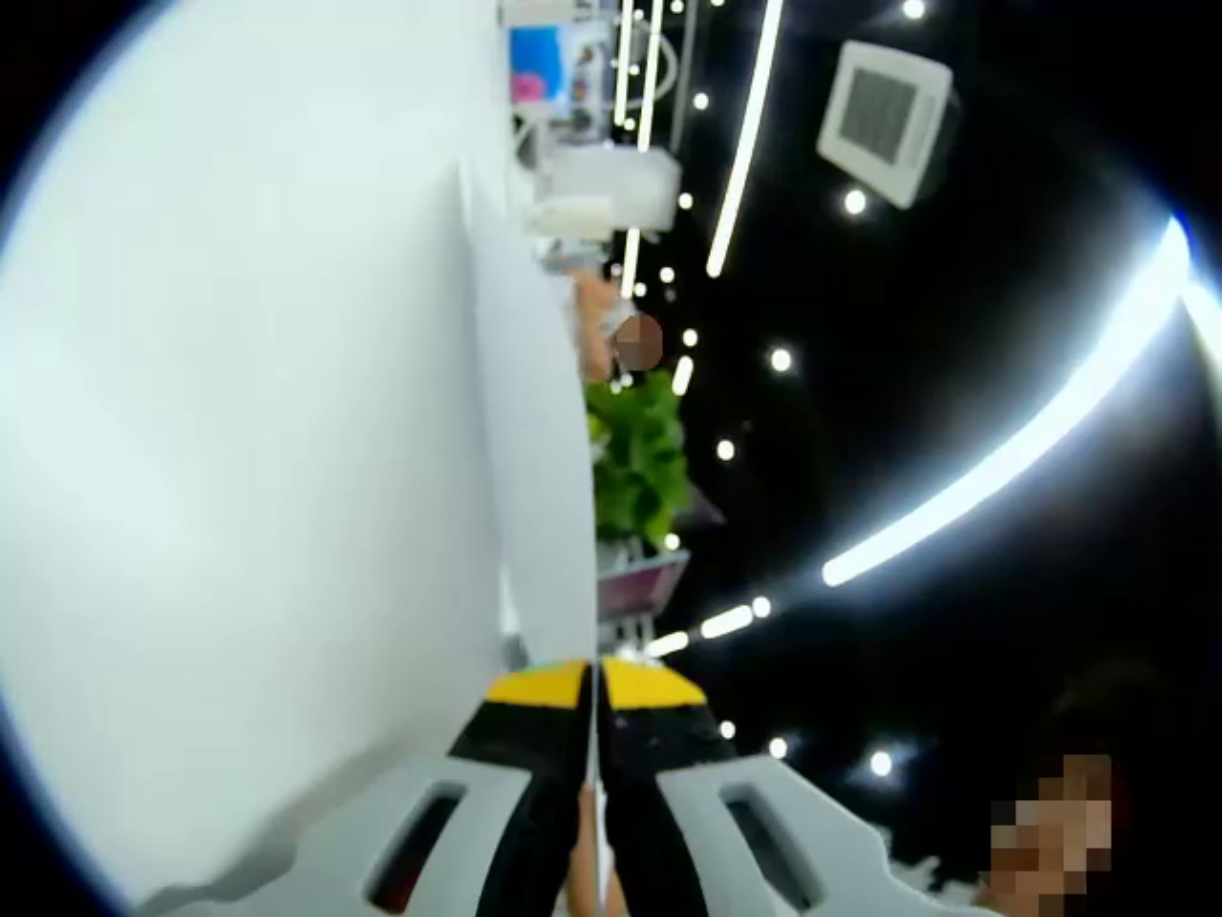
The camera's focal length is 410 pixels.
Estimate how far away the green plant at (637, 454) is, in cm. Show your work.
Real span ≈ 27.2 cm
Edge pixels: (632, 386), (645, 541)
Apparent span = sqrt((645 - 632)^2 + (541 - 386)^2) = 156 px
Distance from the camera = focal length * real span / apparent span = 410 * 27.2 / 156 = 71.5 cm
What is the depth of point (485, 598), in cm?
20.2
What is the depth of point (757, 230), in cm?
327.8
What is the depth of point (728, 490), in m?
4.497
